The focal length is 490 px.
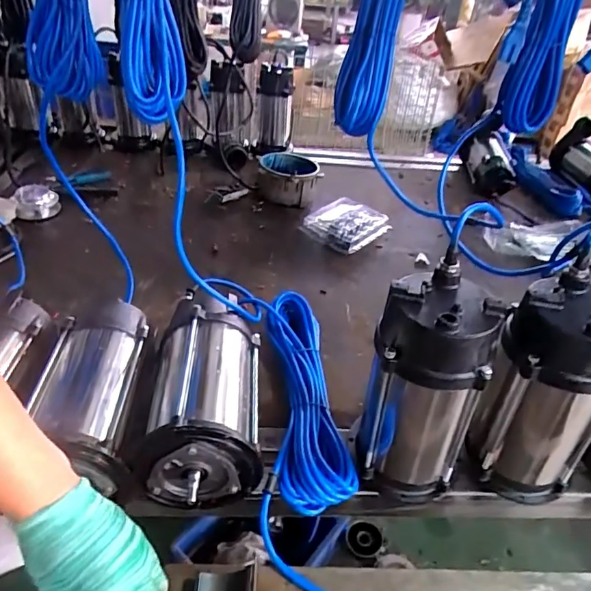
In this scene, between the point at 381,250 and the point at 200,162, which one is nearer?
the point at 381,250

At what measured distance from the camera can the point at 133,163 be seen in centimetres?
131.2

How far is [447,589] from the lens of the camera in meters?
0.519

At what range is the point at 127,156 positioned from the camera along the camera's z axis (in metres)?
1.316

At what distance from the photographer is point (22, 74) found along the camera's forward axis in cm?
113.1

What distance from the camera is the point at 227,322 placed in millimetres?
644

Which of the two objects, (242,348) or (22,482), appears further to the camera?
(242,348)

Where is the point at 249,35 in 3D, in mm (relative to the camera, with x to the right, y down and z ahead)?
(-77, -435, 827)

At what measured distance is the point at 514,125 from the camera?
0.686 metres

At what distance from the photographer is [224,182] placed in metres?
1.155

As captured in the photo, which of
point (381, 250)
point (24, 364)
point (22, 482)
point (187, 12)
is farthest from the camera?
point (381, 250)

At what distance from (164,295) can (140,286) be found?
0.215 ft

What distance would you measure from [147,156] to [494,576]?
1.200 meters

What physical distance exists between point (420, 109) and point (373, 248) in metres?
1.753

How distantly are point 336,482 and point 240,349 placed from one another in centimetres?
20.3

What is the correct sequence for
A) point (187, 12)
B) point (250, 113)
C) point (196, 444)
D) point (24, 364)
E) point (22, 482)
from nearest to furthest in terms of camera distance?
point (22, 482), point (196, 444), point (24, 364), point (187, 12), point (250, 113)

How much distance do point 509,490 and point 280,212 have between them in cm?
73.3

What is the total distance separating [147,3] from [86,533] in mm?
525

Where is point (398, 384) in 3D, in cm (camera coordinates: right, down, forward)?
(11.7, 10.2, 56.2)

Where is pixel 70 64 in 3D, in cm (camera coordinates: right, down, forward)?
(-28.7, -29.4, 62.7)

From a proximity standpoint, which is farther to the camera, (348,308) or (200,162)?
(200,162)

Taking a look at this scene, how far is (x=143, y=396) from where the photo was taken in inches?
26.40

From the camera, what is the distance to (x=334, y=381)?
0.762 meters
